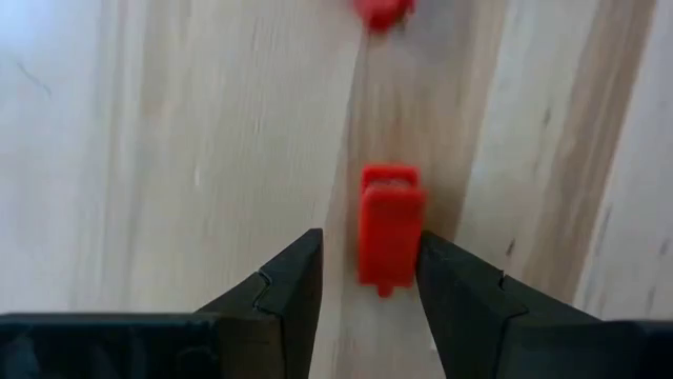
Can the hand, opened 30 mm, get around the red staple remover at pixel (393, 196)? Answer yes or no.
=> yes
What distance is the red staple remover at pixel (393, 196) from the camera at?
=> 0.090 m
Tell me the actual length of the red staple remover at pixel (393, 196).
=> 0.040 m
